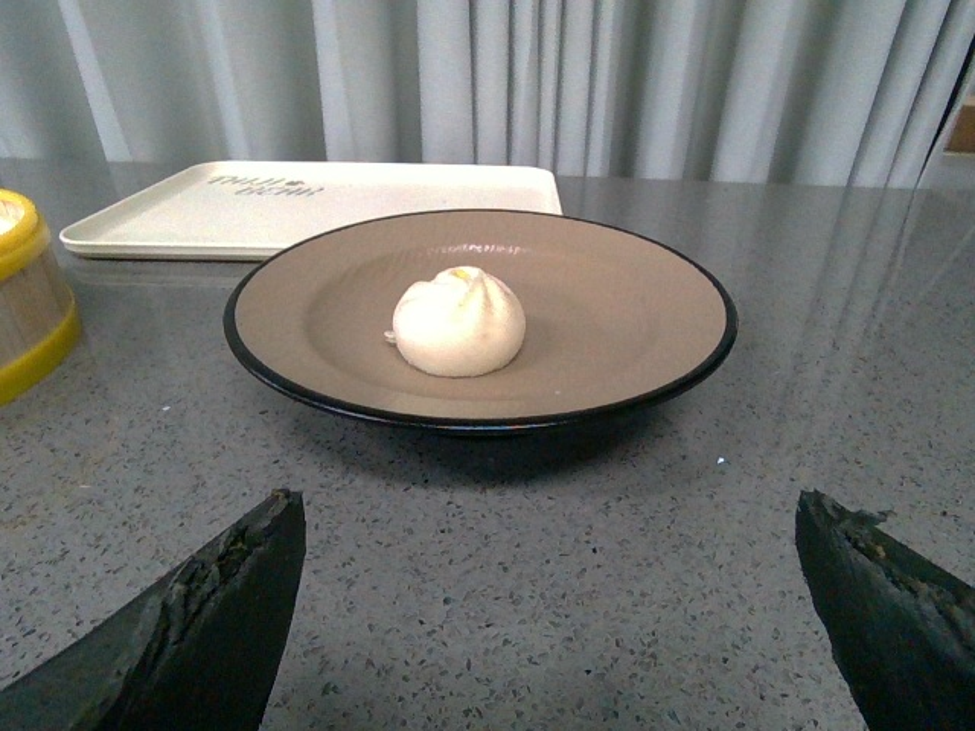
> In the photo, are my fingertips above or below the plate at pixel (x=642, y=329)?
below
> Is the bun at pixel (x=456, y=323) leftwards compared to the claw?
yes
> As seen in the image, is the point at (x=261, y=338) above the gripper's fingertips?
yes
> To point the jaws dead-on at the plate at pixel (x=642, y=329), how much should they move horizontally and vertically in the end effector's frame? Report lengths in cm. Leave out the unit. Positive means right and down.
(+6.3, +5.5)
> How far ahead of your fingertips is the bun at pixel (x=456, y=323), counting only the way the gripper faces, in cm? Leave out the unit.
14.9
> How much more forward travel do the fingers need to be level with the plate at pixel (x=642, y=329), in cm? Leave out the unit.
18.0
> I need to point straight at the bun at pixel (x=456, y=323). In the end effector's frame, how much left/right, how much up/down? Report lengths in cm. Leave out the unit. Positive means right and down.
(-2.1, +3.7)
